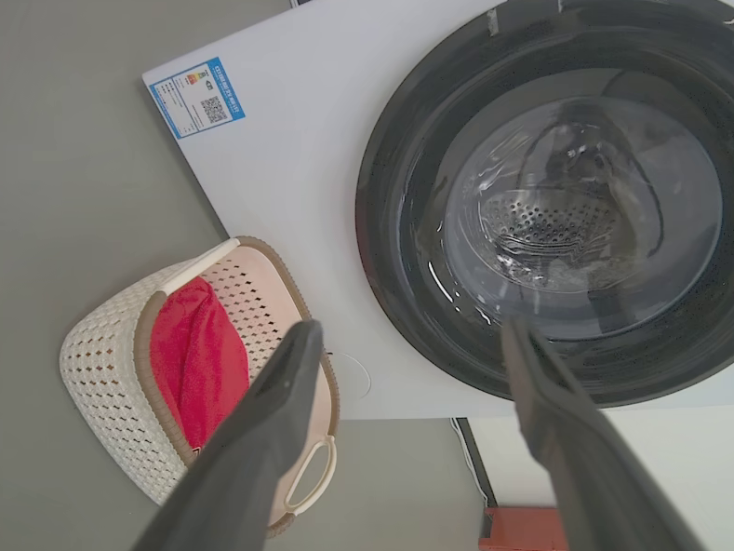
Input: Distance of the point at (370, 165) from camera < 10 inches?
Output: No.
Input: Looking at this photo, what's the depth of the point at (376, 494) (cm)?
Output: 104.3 centimeters, roughly.
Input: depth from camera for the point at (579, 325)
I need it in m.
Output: I'd estimate 0.603 meters.
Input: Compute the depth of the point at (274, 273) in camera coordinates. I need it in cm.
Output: I'd say 62.9 centimeters.
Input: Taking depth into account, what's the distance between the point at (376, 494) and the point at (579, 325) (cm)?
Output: That's roughly 68.2 centimeters.
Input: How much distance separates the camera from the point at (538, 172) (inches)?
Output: Close to 21.1 inches.
